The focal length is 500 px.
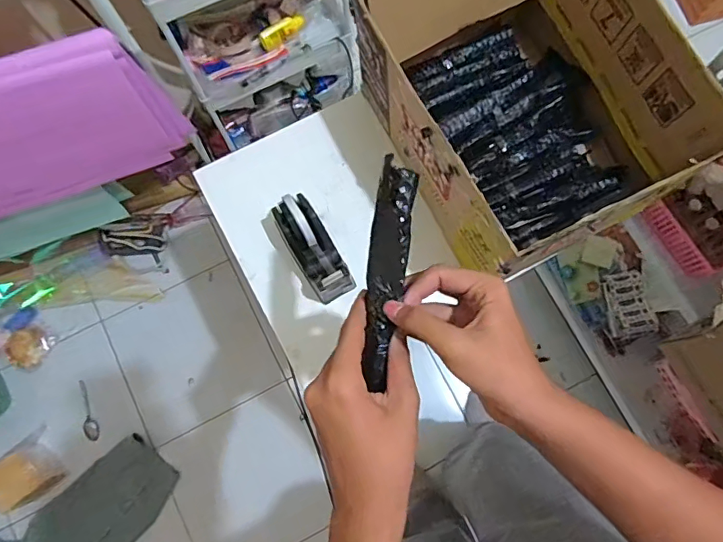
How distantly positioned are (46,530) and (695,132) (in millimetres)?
1620

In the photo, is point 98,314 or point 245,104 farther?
point 98,314

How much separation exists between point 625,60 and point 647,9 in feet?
0.222

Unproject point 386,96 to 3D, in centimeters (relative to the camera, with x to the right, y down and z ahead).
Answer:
(3.5, -24.4, 70.1)

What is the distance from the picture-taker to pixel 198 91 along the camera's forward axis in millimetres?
1000

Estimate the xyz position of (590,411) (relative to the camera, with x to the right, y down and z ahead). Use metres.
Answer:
(0.164, 0.101, 0.349)

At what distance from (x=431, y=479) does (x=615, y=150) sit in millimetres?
996

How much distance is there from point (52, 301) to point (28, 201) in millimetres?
287

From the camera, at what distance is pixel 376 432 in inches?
14.24

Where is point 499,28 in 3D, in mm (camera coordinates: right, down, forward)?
(228, -400, 814)

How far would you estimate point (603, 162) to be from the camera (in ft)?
2.656

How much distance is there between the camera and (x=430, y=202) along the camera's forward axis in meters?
0.753

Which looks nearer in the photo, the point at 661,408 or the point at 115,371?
the point at 661,408

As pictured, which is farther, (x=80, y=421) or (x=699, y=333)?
(x=80, y=421)

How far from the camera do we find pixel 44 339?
1.433m

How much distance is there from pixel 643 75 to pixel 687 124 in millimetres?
89

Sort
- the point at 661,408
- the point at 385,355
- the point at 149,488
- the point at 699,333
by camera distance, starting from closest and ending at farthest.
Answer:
the point at 385,355 → the point at 699,333 → the point at 661,408 → the point at 149,488

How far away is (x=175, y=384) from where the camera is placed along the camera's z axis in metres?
1.434

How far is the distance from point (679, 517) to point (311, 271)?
51.9cm

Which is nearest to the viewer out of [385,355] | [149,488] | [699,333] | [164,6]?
[385,355]

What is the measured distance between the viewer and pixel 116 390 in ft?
4.660

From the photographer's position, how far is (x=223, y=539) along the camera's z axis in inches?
54.01

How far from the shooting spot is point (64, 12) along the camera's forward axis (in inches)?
40.56
